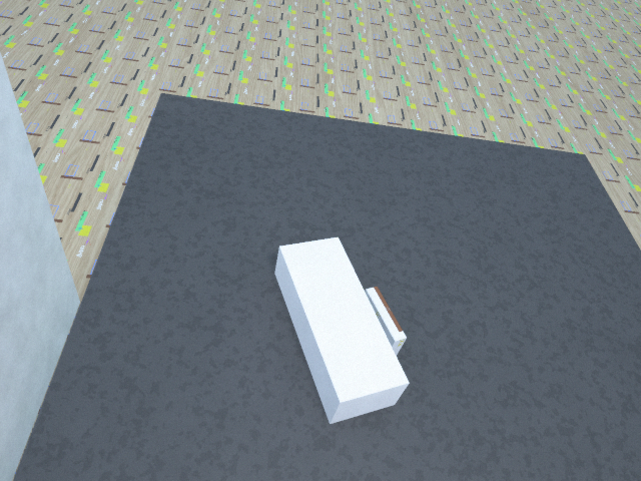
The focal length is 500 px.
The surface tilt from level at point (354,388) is 0°.
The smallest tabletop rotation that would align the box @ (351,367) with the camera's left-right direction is 70°.
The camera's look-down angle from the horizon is 47°.
